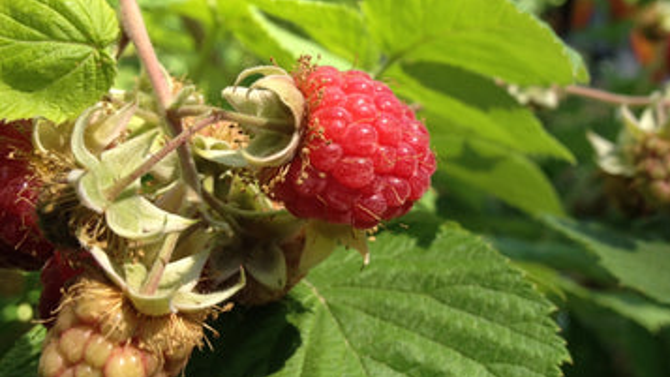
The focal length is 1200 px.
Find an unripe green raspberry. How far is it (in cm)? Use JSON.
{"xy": [113, 349], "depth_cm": 13.8}
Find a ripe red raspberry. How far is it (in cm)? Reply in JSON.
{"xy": [353, 152], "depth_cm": 14.4}
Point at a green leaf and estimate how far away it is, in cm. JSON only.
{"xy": [458, 21], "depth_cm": 17.6}
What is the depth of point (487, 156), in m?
0.206
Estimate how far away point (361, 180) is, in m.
0.142
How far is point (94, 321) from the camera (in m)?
0.138
